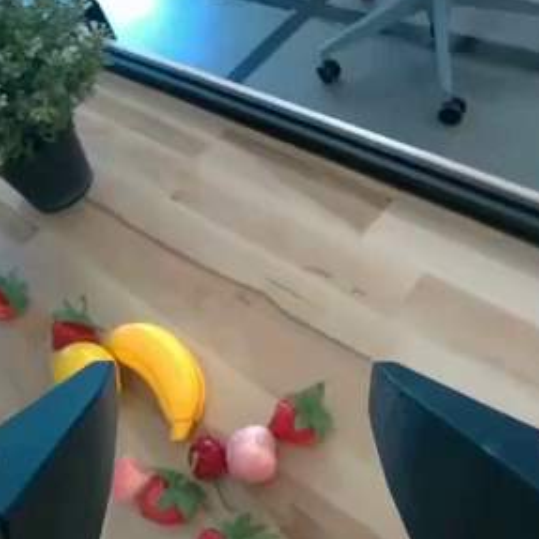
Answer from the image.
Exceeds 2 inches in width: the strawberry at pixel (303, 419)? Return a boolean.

false

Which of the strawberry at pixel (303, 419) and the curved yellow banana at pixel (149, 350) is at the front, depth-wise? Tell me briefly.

The strawberry.

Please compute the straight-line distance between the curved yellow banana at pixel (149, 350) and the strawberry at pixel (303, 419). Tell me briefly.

They're about 4.6 inches apart.

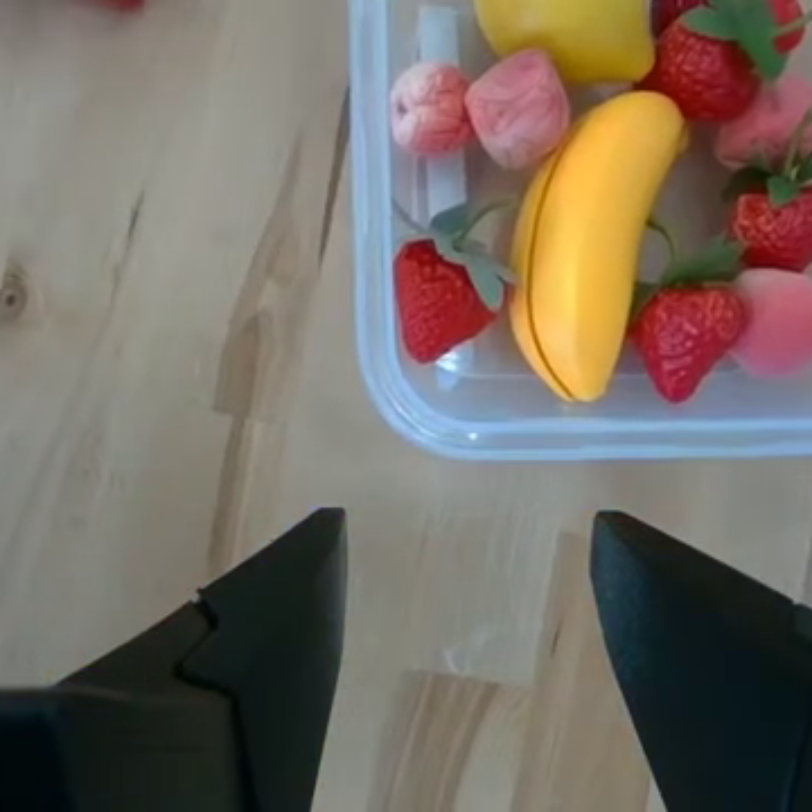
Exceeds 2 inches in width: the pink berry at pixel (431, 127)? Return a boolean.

false

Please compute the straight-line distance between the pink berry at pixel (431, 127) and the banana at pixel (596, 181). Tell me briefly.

They're about 1.9 inches apart.

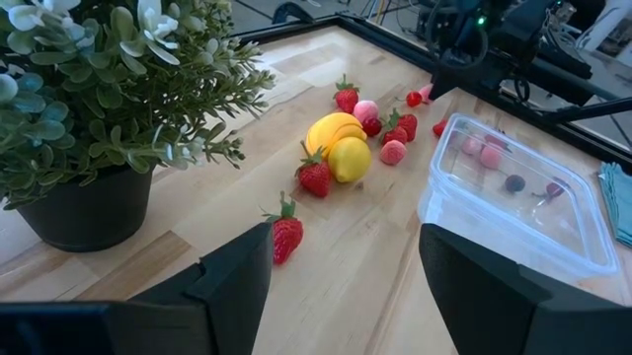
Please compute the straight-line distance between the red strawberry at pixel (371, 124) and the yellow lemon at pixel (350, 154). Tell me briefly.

They're about 4.5 inches apart.

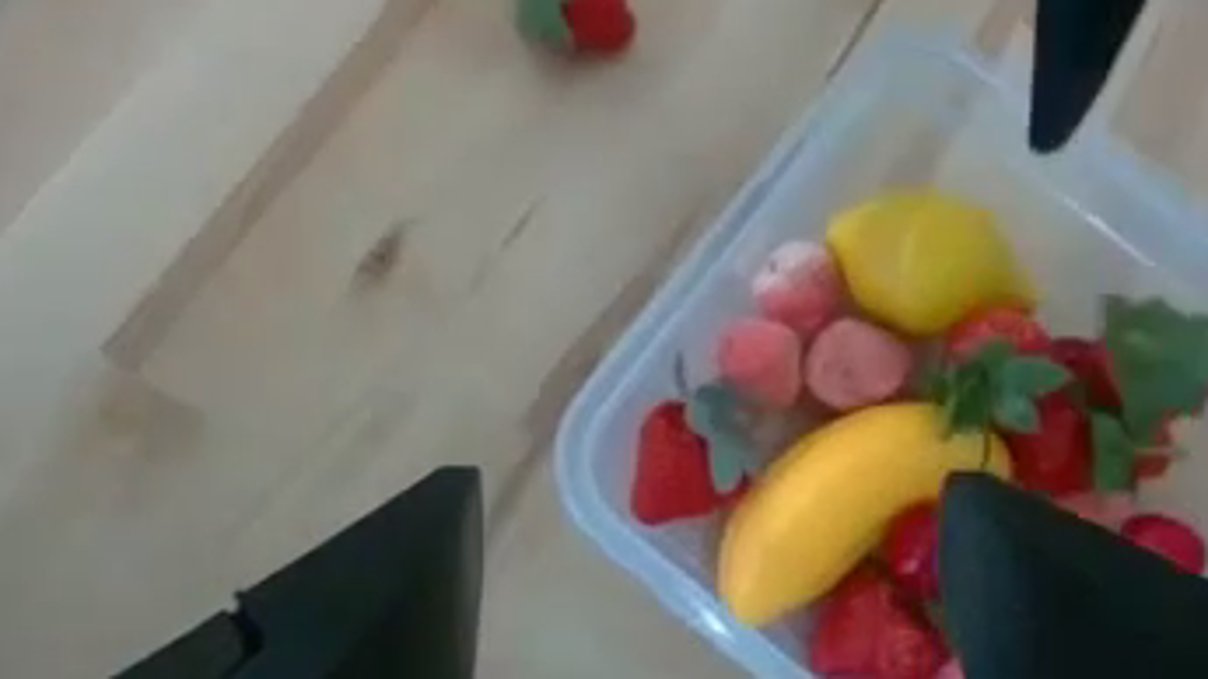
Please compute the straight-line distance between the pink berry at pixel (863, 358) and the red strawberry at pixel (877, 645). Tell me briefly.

They're about 3.1 inches apart.

